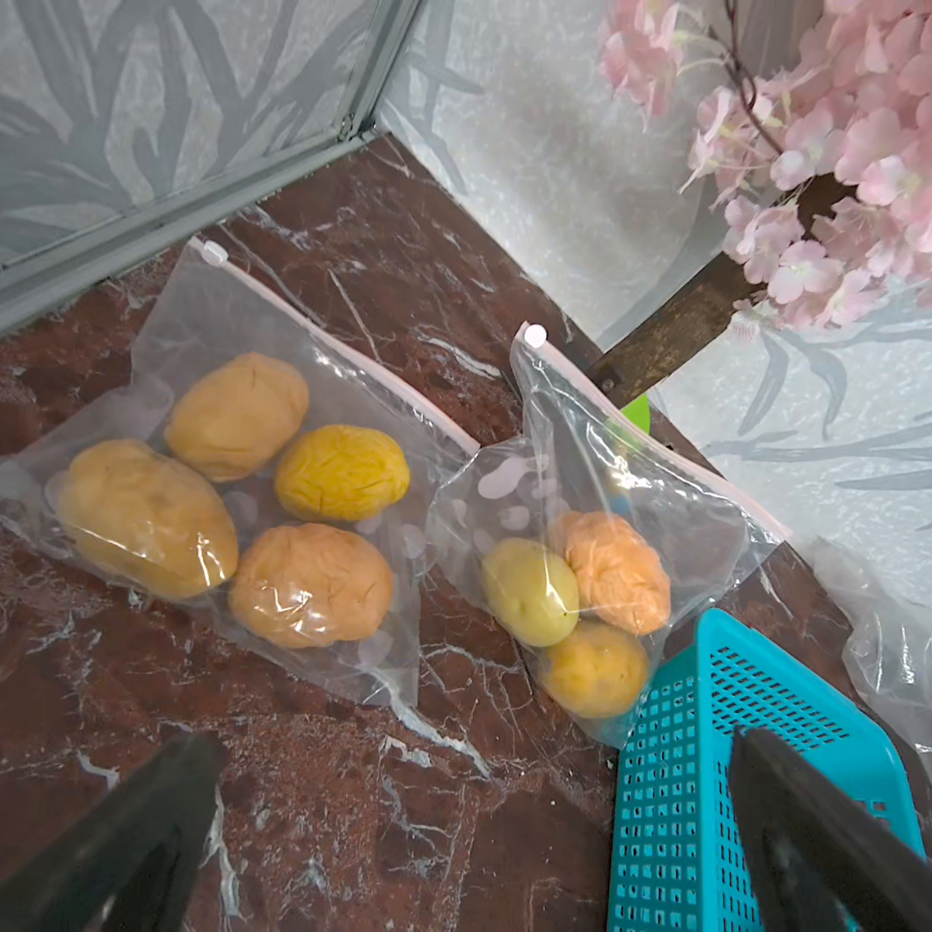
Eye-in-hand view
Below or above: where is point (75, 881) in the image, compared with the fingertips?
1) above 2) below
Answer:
2
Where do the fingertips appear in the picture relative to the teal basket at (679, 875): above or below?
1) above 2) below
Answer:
1
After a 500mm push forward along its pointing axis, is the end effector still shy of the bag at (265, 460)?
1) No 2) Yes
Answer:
1
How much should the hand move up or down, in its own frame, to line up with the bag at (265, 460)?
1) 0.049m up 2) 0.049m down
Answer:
2
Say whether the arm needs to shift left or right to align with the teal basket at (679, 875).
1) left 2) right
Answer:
2
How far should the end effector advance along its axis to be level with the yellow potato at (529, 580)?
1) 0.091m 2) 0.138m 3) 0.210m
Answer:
3
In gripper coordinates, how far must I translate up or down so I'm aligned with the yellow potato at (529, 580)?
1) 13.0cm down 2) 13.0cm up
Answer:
1
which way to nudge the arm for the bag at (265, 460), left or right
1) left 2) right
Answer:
1
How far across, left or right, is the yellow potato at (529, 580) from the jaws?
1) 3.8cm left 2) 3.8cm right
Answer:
2
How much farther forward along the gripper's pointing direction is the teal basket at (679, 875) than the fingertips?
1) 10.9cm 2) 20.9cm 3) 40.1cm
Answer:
1
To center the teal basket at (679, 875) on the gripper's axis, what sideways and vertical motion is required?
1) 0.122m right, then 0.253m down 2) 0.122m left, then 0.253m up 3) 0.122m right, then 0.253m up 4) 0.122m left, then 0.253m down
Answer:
1
